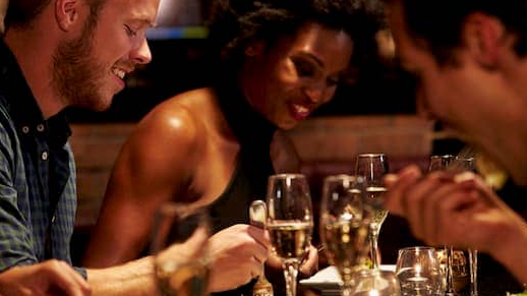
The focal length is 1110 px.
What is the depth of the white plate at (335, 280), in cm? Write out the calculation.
Edges: (299, 281), (395, 265)
Actual size ~ 25.3 cm
Apparent size = sqrt((395 - 299)**2 + (281 - 265)**2) = 97 px
Depth = focal length * actual size / apparent size = 1110 * 25.3 / 97 = 289.5 cm
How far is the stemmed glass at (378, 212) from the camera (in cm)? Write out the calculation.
Edges: (371, 153), (371, 268)
Actual size ~ 27.4 cm
Apparent size = 268 - 153 = 115 px
Depth = focal length * actual size / apparent size = 1110 * 27.4 / 115 = 264.5 cm
